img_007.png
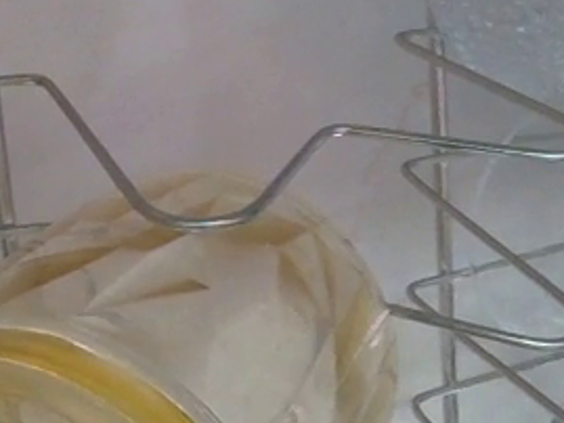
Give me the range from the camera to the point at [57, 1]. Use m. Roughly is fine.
Around 0.19 meters.
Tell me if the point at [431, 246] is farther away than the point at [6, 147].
Yes.
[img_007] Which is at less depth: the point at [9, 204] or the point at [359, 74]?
The point at [9, 204].
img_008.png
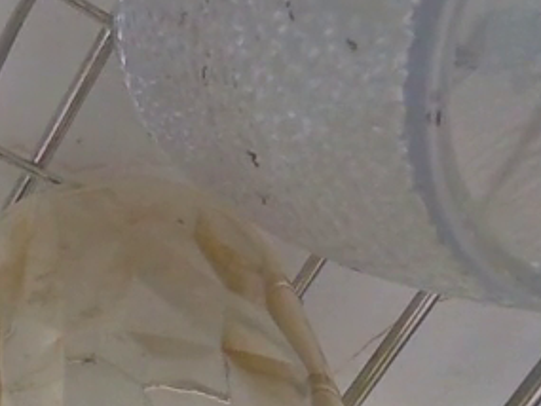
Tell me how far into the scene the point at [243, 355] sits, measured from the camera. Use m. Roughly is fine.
Around 0.09 meters.
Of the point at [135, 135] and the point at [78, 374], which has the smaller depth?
The point at [78, 374].
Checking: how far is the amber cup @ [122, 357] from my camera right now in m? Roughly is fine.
Around 0.09 meters.
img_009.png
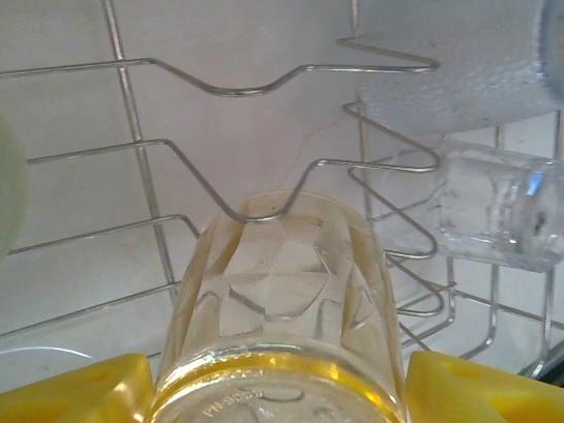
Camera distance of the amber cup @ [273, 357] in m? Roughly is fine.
Around 0.07 meters.
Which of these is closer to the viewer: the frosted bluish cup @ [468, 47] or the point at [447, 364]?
The point at [447, 364].
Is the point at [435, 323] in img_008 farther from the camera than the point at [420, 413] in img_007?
No.
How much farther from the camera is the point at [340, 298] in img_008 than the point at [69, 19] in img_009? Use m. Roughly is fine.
0.04 meters.
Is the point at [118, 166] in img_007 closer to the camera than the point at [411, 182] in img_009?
Yes.
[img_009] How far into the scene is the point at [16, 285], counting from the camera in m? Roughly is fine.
Around 0.16 meters.
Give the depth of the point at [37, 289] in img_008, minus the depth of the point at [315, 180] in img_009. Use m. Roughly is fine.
-0.12 meters.
